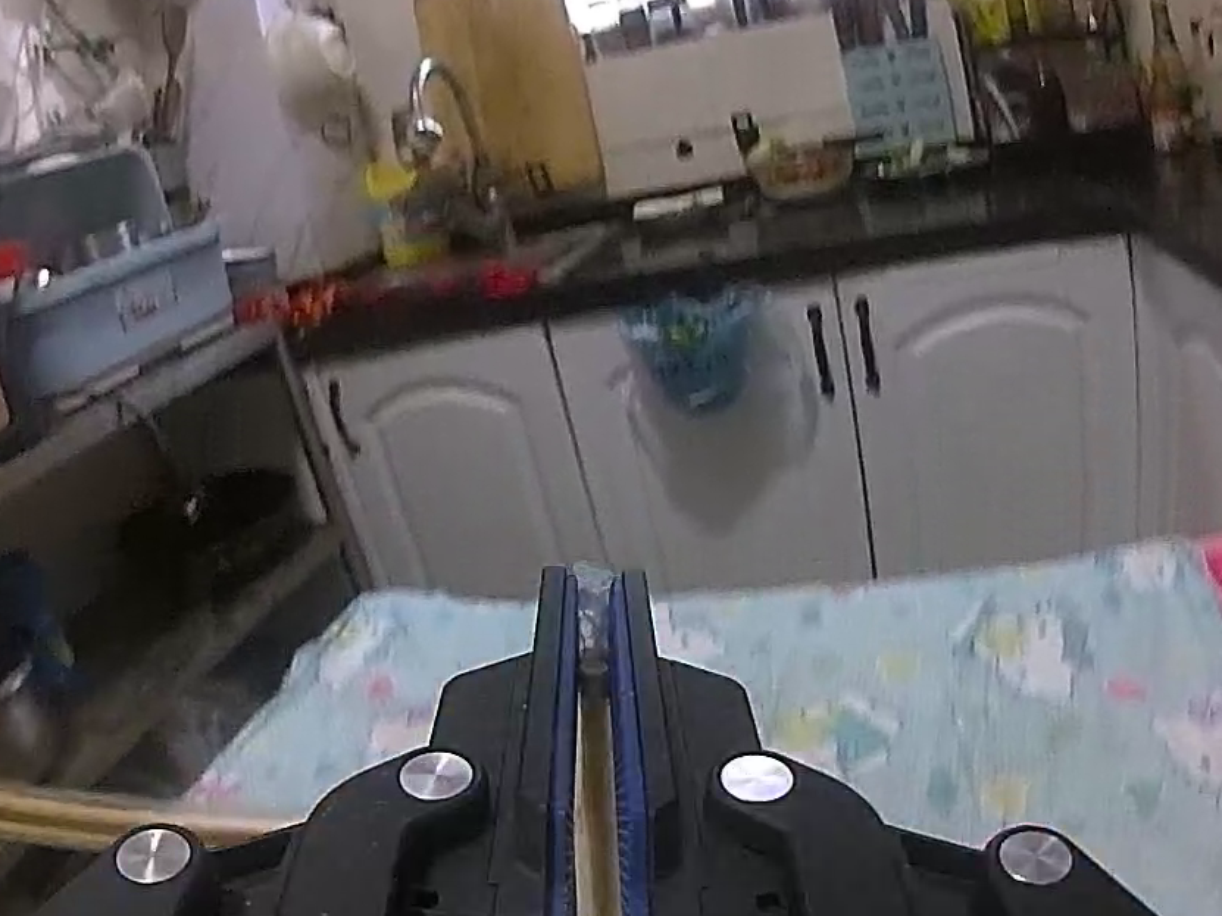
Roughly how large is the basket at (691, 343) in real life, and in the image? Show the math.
True span ≈ 15.2 cm
Edges: (685, 297), (700, 412)
Apparent span = sqrt((700 - 685)^2 + (412 - 297)^2) = 116 px
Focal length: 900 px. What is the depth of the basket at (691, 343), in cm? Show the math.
Depth = focal length * true span / apparent span = 900 * 15.2 / 116 = 117.9 cm
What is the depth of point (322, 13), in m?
1.73
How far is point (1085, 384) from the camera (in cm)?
110.0
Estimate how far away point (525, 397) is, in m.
1.33
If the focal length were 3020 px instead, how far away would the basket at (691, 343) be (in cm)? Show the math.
Depth = focal length * true span / apparent span = 3020 * 15.2 / 116 = 395.7 cm
